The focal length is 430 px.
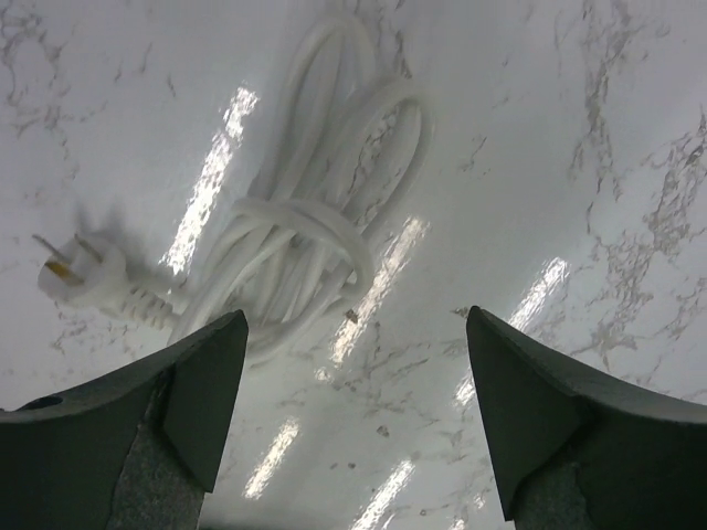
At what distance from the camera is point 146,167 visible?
0.194 meters

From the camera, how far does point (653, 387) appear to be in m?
0.274

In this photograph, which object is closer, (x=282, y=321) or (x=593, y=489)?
(x=593, y=489)

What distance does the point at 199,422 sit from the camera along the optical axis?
0.350 feet

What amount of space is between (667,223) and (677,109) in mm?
59

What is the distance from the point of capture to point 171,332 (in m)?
0.226

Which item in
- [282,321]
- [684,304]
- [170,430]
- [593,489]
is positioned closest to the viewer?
[593,489]

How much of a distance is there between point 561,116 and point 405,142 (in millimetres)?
75

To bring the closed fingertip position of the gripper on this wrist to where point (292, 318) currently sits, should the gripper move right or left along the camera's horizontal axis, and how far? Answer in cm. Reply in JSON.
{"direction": "left", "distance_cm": 3.3}

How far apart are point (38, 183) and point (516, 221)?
22.7cm

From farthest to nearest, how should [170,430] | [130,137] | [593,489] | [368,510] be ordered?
1. [368,510]
2. [130,137]
3. [170,430]
4. [593,489]

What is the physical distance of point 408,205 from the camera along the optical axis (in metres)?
0.213

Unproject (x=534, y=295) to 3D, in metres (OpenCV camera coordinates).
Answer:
(0.097, 0.016, 0.239)

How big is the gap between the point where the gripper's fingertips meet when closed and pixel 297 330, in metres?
0.080

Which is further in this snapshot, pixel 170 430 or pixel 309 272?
pixel 309 272

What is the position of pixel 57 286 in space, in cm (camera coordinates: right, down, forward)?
(-13.1, 0.9, 18.6)

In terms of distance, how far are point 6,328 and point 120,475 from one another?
0.661ft

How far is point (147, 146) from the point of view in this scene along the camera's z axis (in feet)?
0.626

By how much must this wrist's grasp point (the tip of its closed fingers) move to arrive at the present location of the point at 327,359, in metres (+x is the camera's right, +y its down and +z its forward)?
(-0.016, 0.033, 0.094)

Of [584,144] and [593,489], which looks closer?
[593,489]

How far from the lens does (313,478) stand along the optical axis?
27.8cm

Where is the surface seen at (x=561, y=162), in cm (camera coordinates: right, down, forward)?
(9.9, -5.1, 21.1)

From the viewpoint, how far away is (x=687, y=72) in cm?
20.0

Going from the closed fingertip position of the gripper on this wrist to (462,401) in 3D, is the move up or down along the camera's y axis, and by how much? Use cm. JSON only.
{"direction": "down", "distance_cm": 6.4}

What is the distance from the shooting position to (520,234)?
8.83 inches

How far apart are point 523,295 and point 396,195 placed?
0.093 meters

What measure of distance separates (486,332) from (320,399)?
0.499ft
